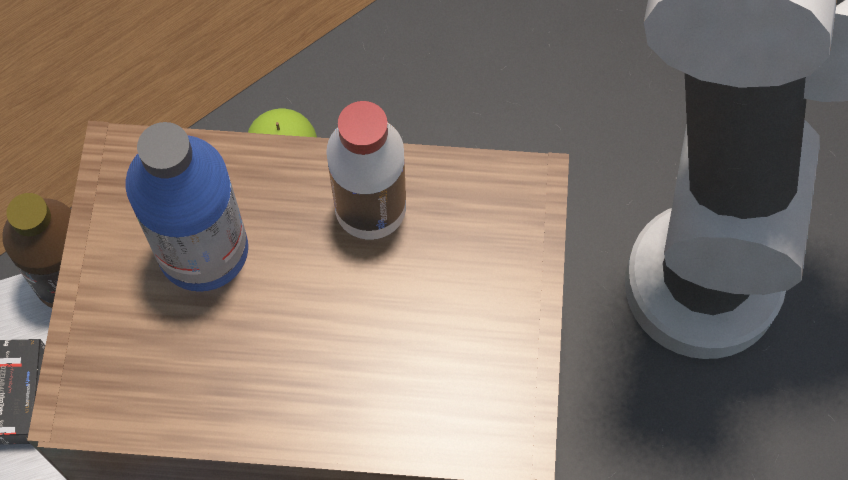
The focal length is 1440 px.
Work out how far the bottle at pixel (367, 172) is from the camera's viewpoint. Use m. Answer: 0.890
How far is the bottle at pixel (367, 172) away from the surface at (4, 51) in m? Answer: 1.593
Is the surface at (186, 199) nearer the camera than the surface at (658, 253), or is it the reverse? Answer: surface at (186, 199)
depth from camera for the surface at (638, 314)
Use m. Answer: 1.170
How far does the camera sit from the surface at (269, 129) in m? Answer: 1.195
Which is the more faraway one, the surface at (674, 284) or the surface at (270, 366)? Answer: surface at (674, 284)
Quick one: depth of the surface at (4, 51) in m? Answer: 2.325
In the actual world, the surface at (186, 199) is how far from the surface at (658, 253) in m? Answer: 0.461
